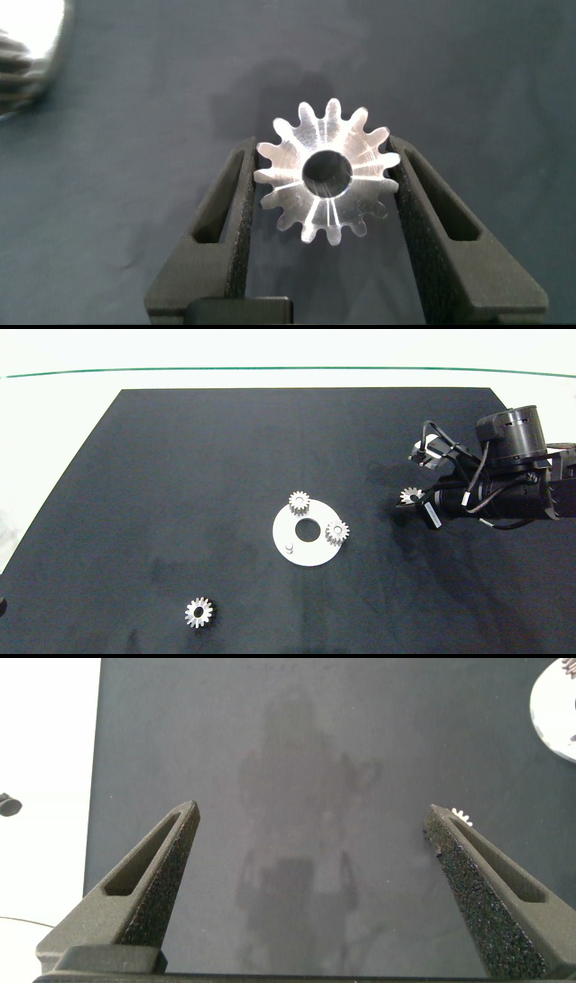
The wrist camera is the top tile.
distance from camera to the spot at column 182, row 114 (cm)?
about 15.7 cm

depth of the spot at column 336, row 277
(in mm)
about 176 mm

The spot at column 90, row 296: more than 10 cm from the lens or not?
yes

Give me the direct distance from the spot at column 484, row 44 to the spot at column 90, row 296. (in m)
about 0.249 m

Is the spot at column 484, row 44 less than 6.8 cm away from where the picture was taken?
no

